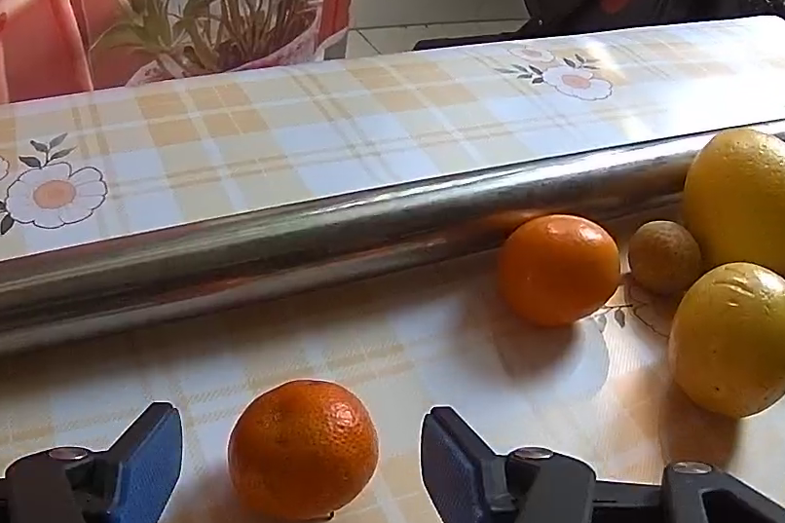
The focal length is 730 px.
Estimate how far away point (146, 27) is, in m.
0.686
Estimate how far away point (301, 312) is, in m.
0.223
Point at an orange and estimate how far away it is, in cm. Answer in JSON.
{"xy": [303, 443], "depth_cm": 15.7}
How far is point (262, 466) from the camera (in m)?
0.157
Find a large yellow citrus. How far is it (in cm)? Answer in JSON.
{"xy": [752, 206], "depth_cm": 21.7}
